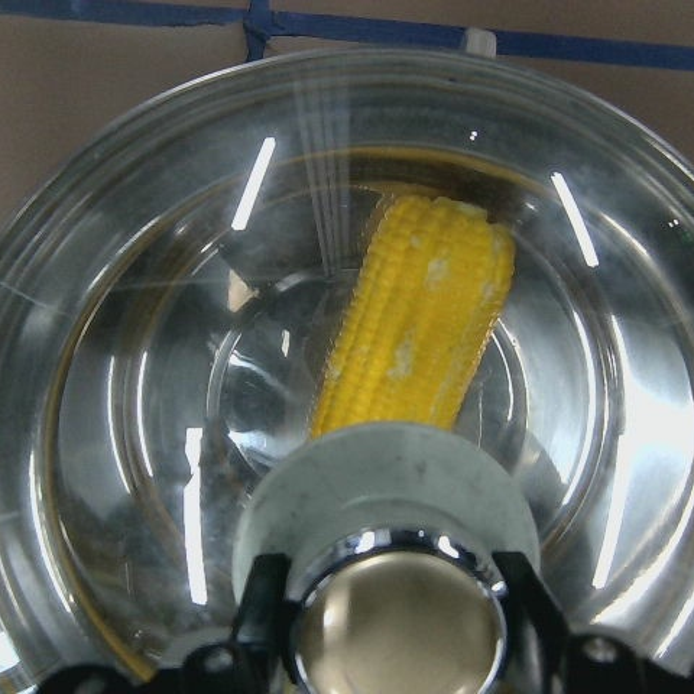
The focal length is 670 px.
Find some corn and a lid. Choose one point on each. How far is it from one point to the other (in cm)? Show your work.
Corn: pixel (424, 311), depth ≈ 21.9 cm
Lid: pixel (127, 369), depth ≈ 24.4 cm
Difference in the image plane ≈ 10.7 cm
Depth difference = 24.4 - 21.9 = 2.5 cm
Straight-line distance = √(difference in the image plane² + depth difference²) = √(10.7² + 2.5²) = 11.0 cm
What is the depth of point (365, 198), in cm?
22.9
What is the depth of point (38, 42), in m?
0.290
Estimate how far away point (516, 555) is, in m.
0.150
